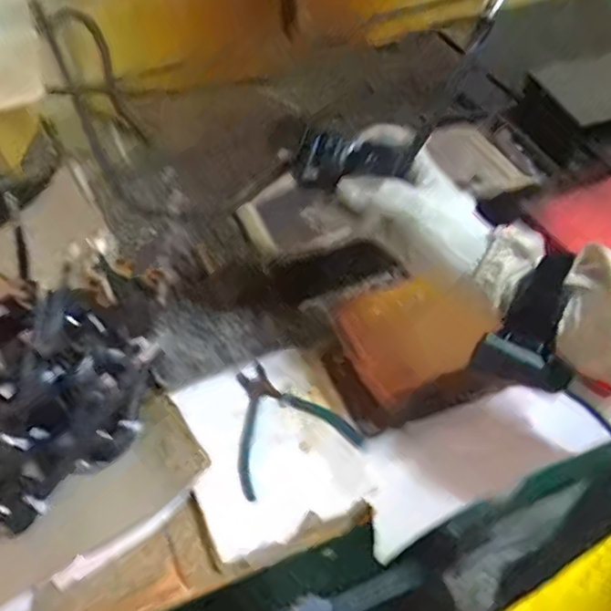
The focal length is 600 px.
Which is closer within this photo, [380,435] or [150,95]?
[380,435]

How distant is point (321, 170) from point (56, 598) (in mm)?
451

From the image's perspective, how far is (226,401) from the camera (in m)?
0.644

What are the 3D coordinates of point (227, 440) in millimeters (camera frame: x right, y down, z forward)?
(-79, 137, 610)

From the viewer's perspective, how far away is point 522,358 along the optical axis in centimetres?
45.6

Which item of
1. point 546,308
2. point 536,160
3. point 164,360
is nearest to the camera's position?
point 546,308

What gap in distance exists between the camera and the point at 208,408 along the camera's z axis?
2.083ft

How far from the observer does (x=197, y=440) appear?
0.606m

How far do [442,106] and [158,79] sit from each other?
47.6 centimetres

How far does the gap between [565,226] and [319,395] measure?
0.319m

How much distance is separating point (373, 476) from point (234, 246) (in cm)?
29.9

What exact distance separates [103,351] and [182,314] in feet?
0.407

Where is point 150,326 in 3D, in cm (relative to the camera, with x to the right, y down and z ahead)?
(-17.6, 2.3, 68.2)

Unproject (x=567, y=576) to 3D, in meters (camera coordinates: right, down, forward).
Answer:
(0.275, 0.285, 0.633)

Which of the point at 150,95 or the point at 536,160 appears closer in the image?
the point at 536,160

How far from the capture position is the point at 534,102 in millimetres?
1003

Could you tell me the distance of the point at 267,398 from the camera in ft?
2.118

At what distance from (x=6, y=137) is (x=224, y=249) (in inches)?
14.38

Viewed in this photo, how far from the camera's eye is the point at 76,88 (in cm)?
98.6

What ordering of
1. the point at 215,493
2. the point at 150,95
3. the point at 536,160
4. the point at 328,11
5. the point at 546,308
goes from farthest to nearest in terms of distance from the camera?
the point at 328,11 → the point at 150,95 → the point at 536,160 → the point at 215,493 → the point at 546,308

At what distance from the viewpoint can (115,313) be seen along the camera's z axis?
0.687 m

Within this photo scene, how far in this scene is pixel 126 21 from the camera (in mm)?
1033

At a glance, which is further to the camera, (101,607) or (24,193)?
(24,193)
